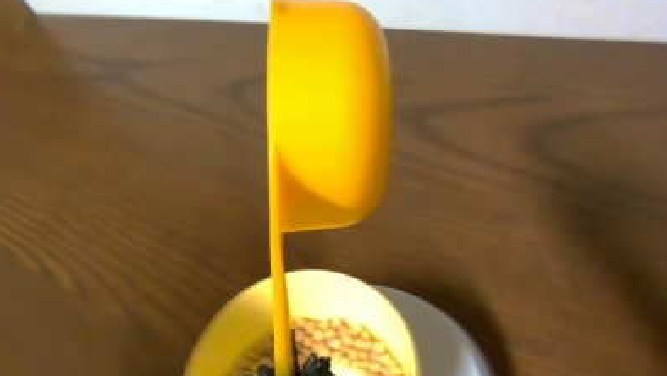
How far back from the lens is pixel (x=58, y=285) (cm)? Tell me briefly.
The range from the camera to pixel (x=58, y=285) is 45.5 centimetres.
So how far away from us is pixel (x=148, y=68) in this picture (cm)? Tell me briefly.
From the viewpoint of this photo, pixel (x=148, y=68) is 63.3 centimetres away.
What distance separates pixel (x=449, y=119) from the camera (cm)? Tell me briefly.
The distance between the lens and pixel (x=449, y=119) is 44.1 centimetres.
